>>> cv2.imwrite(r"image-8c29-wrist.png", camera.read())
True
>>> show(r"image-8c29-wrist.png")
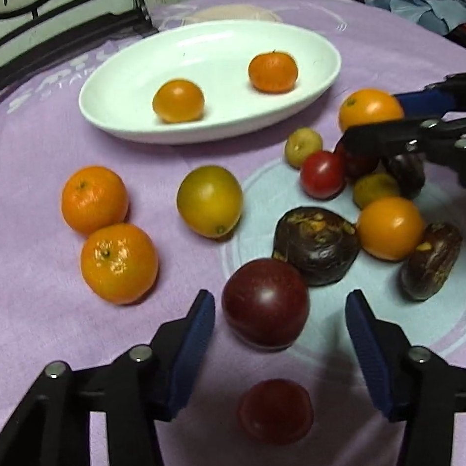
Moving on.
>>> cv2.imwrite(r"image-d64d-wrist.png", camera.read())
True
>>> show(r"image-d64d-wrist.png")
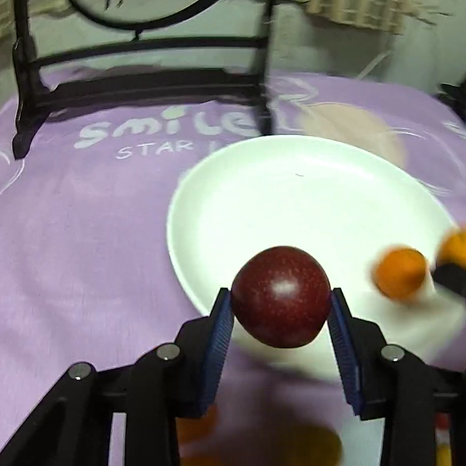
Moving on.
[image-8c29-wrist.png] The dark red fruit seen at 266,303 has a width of 3.7cm.
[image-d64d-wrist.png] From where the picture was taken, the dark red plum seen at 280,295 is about 10.1cm away.
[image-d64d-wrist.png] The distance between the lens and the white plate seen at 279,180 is 30.5cm.
